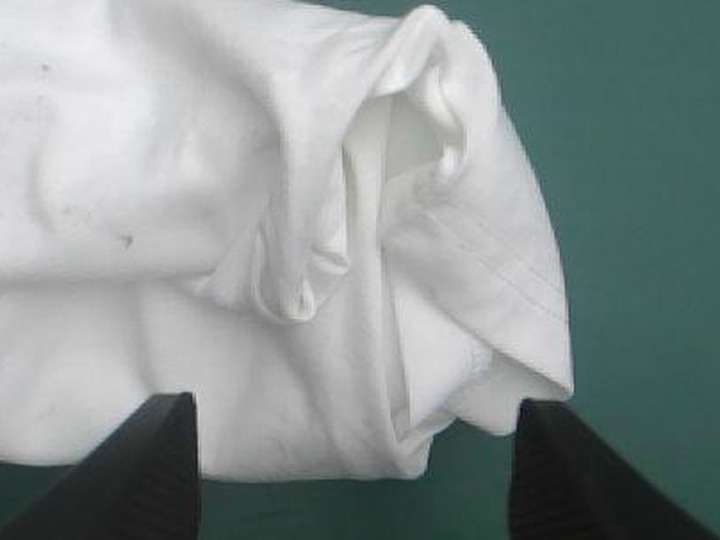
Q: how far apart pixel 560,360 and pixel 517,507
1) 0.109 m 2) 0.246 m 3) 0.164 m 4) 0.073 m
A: 1)
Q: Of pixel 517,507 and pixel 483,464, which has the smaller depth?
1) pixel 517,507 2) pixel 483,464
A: 1)
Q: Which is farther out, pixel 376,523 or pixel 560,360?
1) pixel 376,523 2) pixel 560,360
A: 1)
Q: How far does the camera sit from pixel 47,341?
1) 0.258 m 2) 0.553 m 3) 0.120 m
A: 1)
